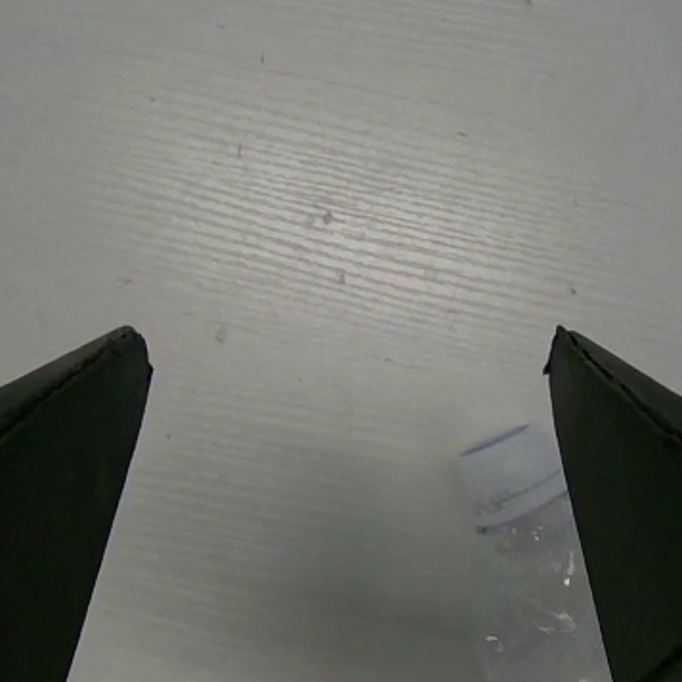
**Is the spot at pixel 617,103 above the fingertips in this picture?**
yes

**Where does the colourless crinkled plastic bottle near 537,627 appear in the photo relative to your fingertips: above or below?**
below

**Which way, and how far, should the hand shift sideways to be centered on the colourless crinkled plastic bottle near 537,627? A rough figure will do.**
5 cm to the right

